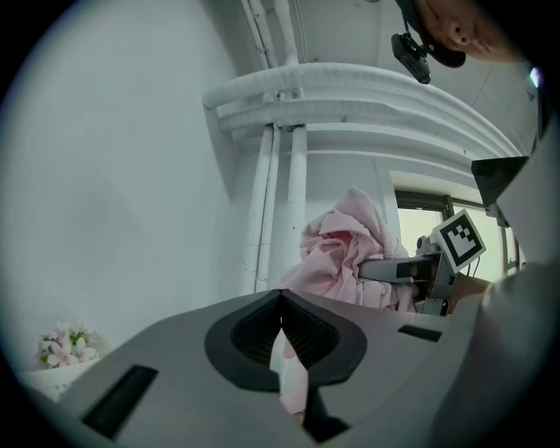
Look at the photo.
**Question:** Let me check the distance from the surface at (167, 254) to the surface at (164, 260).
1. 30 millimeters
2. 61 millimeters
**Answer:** 1

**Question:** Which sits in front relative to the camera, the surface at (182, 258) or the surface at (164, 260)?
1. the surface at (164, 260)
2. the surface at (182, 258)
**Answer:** 1

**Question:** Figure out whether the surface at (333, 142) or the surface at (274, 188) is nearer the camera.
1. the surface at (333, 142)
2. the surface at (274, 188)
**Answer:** 2

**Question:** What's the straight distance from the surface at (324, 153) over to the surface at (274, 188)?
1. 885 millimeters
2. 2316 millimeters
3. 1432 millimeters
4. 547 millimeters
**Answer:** 4

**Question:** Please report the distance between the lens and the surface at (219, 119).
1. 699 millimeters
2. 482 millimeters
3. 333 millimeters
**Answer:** 1

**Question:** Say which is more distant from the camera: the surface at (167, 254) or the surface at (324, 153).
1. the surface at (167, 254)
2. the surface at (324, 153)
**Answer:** 2

